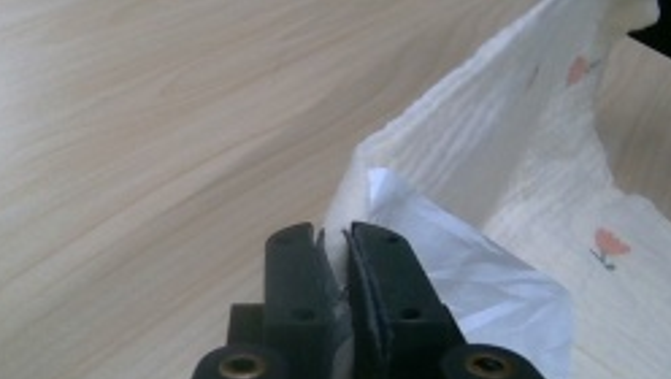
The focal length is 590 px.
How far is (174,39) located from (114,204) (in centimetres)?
13.5

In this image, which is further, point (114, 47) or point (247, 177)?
point (114, 47)

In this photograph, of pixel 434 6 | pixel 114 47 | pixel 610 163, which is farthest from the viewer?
pixel 434 6

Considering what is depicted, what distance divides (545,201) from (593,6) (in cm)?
9.7

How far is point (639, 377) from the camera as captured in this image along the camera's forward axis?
9.82 inches

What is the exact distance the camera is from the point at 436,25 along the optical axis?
0.442 m

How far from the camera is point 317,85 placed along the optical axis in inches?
13.61

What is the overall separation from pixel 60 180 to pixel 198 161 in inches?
2.45

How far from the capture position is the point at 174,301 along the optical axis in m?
0.215

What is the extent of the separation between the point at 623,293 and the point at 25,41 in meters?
0.322

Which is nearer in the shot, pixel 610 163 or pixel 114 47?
pixel 114 47

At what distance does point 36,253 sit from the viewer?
21.2 centimetres

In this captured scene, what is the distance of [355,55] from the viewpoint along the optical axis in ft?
1.247

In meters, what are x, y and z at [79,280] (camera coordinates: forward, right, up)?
(0.209, -0.095, -0.034)

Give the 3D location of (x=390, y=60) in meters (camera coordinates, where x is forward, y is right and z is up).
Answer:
(0.388, 0.034, 0.081)

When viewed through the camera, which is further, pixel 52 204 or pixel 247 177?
pixel 247 177

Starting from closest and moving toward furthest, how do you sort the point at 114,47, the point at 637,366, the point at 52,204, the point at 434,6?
the point at 52,204 < the point at 637,366 < the point at 114,47 < the point at 434,6

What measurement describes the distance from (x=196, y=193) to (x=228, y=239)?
29 mm

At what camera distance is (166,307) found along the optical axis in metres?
0.212

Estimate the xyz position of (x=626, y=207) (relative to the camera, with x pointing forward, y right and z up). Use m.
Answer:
(0.335, 0.157, -0.010)

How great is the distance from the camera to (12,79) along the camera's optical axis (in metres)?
0.276

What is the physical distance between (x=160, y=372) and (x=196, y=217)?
7.4 cm

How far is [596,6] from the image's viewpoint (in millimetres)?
266
